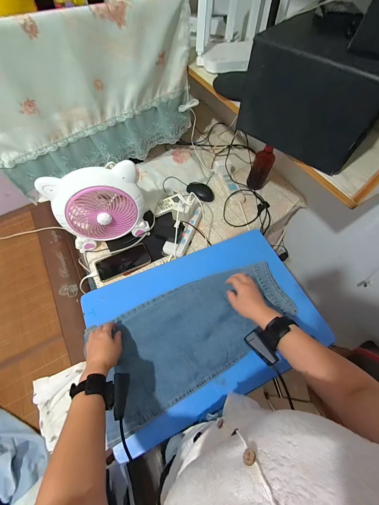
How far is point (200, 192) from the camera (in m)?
0.811
